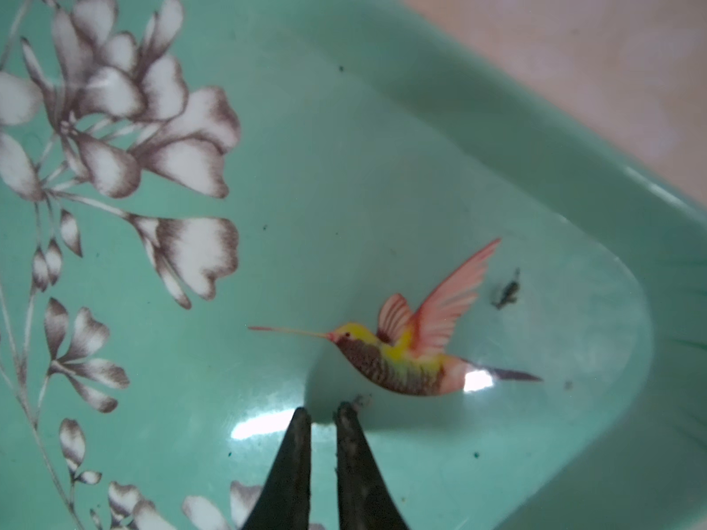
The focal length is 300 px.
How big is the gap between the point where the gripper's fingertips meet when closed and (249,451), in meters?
0.028

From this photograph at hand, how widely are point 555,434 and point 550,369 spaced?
18 mm

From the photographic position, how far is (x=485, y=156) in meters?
0.077

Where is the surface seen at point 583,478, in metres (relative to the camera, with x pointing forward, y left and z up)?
(0.091, -0.061, -0.054)

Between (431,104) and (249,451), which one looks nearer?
(431,104)

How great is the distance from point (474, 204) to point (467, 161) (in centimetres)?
1.0

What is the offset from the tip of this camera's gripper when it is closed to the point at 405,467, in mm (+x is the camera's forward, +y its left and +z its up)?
(0, -27, -11)

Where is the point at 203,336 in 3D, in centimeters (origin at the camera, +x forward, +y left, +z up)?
(9.4, 5.0, -2.2)

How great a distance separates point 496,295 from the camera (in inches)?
3.28

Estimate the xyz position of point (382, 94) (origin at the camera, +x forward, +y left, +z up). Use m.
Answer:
(0.075, -0.007, 0.040)

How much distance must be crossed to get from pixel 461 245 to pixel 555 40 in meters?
0.050

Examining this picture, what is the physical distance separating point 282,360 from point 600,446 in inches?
3.50

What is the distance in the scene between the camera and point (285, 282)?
0.285 feet

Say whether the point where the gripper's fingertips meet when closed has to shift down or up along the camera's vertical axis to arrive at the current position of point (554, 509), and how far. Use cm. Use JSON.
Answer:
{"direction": "down", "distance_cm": 1.8}

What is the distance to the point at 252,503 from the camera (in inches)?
4.26

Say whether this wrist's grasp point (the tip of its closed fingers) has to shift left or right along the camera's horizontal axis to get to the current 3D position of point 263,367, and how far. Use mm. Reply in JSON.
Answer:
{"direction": "left", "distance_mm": 17}

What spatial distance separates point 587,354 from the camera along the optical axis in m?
0.085

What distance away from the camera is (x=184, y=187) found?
83mm

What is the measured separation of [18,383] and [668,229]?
0.218 metres

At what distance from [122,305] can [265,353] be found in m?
0.053

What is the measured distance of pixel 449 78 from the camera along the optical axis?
0.240 feet

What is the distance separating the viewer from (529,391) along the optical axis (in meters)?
0.088

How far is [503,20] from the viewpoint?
0.074m

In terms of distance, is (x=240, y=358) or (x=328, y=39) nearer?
(x=328, y=39)

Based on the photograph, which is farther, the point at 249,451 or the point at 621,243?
the point at 249,451
